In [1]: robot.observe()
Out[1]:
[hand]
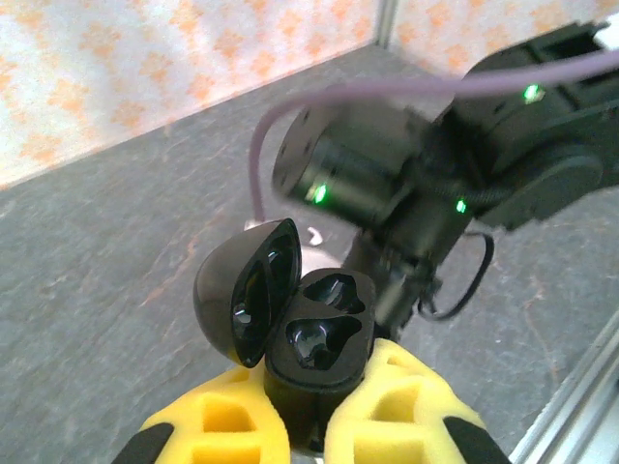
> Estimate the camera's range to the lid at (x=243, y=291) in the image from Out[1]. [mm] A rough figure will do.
75
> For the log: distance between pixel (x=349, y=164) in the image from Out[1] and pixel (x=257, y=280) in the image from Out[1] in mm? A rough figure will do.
123
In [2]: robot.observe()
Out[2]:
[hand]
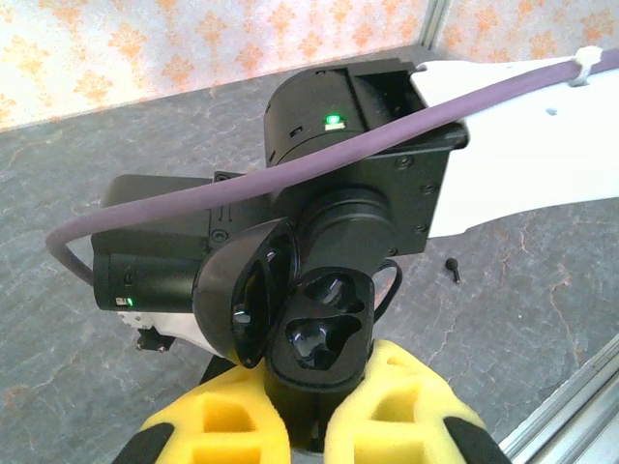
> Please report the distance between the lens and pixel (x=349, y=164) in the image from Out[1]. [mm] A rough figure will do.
193
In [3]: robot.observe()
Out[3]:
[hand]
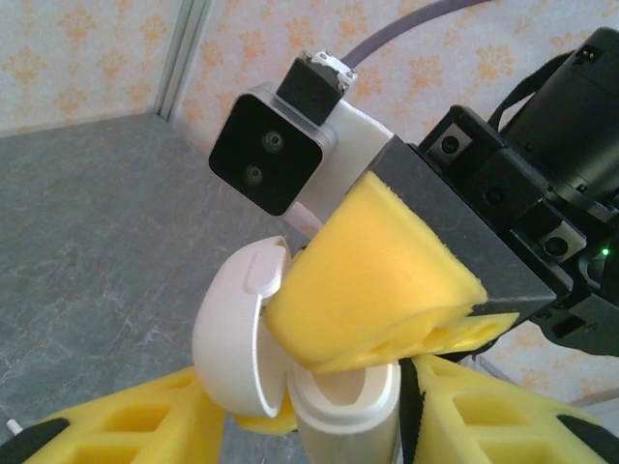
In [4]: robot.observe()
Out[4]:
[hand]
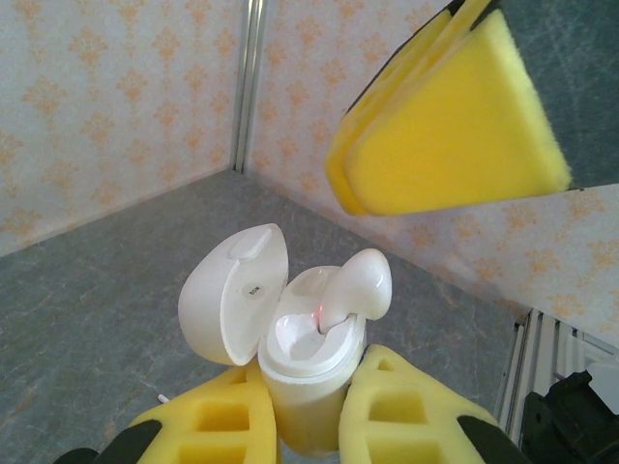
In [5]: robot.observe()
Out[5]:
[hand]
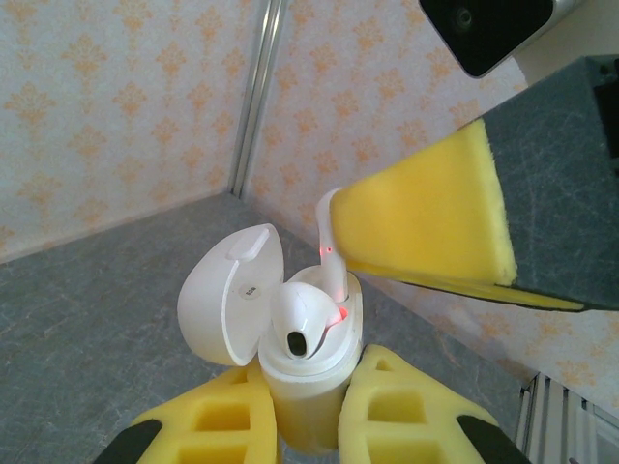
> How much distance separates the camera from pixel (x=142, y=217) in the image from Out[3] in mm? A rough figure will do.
569
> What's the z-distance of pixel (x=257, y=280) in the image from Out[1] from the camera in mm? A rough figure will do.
83
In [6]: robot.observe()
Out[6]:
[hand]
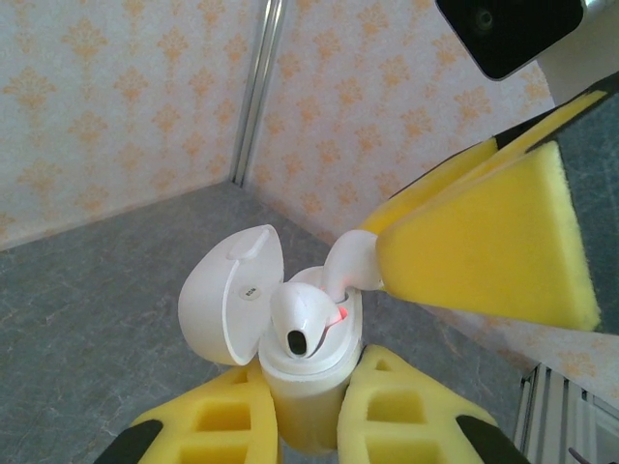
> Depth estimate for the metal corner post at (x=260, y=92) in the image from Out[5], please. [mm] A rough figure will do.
789
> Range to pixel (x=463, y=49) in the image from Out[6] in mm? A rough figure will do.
581
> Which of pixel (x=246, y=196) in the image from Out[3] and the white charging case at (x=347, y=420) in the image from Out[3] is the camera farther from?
pixel (x=246, y=196) in the image from Out[3]
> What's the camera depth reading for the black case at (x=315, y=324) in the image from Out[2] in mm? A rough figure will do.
86
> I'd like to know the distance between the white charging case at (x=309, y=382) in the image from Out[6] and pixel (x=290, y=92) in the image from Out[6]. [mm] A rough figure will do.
768
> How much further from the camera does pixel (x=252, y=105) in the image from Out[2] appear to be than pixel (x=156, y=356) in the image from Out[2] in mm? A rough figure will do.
314
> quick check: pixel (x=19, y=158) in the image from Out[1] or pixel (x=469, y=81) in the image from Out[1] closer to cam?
pixel (x=469, y=81) in the image from Out[1]
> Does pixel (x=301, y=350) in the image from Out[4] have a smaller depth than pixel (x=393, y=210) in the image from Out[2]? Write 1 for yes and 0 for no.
1
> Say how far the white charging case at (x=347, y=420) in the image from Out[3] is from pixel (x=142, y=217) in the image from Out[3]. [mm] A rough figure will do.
565
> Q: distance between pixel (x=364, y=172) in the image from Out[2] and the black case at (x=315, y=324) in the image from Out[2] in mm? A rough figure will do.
62
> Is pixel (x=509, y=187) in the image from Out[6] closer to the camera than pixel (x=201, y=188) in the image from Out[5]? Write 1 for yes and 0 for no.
1
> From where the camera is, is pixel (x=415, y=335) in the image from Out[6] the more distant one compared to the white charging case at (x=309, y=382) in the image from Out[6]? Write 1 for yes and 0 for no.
1
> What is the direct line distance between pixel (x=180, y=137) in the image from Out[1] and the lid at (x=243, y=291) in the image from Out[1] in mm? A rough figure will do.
657
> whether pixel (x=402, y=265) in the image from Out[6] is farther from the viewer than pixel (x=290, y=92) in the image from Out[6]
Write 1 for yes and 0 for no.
0
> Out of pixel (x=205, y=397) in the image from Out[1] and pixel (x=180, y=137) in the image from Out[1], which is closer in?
pixel (x=205, y=397) in the image from Out[1]
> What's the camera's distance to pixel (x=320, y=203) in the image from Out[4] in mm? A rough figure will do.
898
